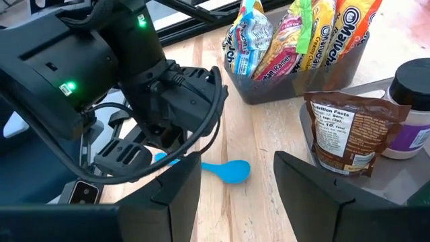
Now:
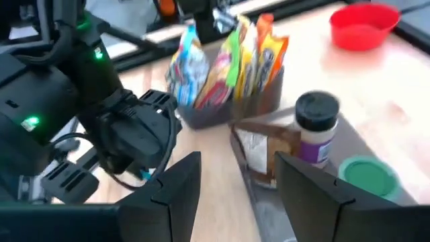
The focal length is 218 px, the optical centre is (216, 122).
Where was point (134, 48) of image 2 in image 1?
[186, 18]
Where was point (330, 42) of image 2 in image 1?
[426, 3]
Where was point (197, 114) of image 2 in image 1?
[255, 86]
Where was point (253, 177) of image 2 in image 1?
[320, 160]
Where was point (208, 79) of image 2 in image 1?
[271, 47]
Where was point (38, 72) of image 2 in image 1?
moved
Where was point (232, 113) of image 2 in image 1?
[294, 88]
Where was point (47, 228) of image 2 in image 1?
on the gripper
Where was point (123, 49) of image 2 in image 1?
[174, 19]
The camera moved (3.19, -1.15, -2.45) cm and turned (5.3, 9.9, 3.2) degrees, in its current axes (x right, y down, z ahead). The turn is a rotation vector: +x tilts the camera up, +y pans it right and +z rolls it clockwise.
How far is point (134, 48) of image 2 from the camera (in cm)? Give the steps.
Match in image 1: (186, 18)
Lens distortion: small
Corrected for the turn = (186, 18) rotated by (-5.3, -9.9, -3.2) degrees = (143, 41)
Disparity in x = 143 - 134 = 9 px, too small to triangulate
Depth by eye ~ 63.9 cm
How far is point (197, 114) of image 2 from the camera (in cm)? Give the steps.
Match in image 1: (255, 86)
Lens distortion: small
Corrected for the turn = (255, 86) rotated by (-5.3, -9.9, -3.2) degrees = (215, 106)
Disparity in x = 215 - 197 = 18 px
Pixels from centre = 215 - 216 = -1 px
Depth = (focal length * move right - pixels from centre * move ahead) / disparity = (218 * 3.19 - (-1) * (-2.45)) / 18 = (695.42 - 2.45) / 18 = 692.97 / 18 = 38.5 cm
